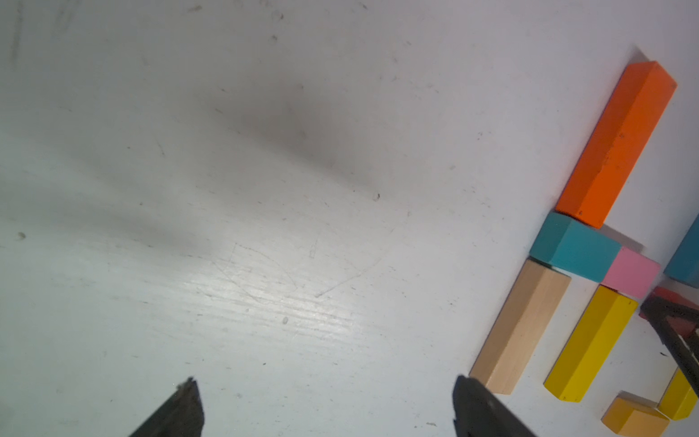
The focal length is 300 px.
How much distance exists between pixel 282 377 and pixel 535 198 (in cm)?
17.8

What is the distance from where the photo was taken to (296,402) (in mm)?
171

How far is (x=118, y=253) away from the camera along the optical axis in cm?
12.0

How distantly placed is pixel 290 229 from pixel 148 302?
0.07m

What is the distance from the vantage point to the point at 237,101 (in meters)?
0.12

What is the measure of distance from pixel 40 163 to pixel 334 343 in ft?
0.49

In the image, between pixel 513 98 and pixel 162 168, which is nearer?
pixel 162 168

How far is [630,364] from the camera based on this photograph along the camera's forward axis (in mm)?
290

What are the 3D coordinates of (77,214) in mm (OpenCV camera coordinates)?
(-105, -1, 111)

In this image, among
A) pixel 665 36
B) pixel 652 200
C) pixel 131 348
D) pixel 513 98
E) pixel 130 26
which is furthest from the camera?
pixel 652 200

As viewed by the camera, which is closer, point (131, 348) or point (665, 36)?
point (131, 348)

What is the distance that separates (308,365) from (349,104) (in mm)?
130

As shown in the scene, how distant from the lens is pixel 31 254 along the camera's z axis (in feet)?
0.36

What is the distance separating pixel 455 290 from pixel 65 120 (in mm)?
201

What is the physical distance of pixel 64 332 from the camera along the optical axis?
12.0 cm

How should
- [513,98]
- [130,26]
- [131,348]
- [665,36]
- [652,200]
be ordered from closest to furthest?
[130,26], [131,348], [513,98], [665,36], [652,200]

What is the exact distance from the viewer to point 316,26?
0.12 meters

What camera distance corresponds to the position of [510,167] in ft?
0.58

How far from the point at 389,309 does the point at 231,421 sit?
104mm

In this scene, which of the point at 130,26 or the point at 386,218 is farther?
the point at 386,218

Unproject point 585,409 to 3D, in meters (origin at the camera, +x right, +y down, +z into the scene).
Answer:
(0.216, 0.164, 0.286)

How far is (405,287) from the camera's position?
0.17 m

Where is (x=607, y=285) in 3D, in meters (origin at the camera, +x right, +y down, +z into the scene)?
(0.183, 0.045, 0.223)
